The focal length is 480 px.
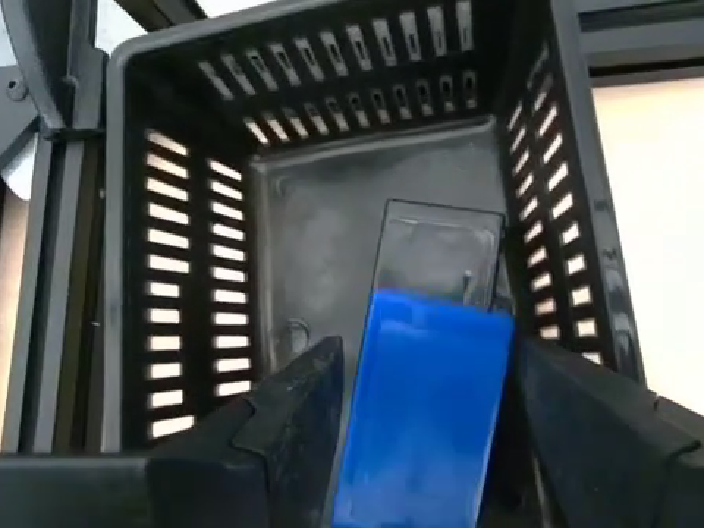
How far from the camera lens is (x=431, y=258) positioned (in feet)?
0.407

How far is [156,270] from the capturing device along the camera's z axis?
12.6 centimetres

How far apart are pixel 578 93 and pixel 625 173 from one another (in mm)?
57

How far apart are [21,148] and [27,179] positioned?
1.1 centimetres

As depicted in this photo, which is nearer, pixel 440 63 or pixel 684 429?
pixel 684 429

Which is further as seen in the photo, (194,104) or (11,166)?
(11,166)

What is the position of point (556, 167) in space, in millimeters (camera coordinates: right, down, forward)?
(47, -22, 105)

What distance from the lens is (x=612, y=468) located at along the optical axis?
67 mm

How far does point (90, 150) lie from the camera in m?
0.171

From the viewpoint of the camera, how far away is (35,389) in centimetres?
16.2

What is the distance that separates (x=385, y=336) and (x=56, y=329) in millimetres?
117

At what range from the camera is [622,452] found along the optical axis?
0.212ft

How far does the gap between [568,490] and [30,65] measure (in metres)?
0.188

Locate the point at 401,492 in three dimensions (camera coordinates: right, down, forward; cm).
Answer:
(1.1, 5.2, 10.6)

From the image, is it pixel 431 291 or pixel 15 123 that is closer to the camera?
pixel 431 291

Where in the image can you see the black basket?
(191, 264)

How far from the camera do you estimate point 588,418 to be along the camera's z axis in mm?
74

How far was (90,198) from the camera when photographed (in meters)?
0.171
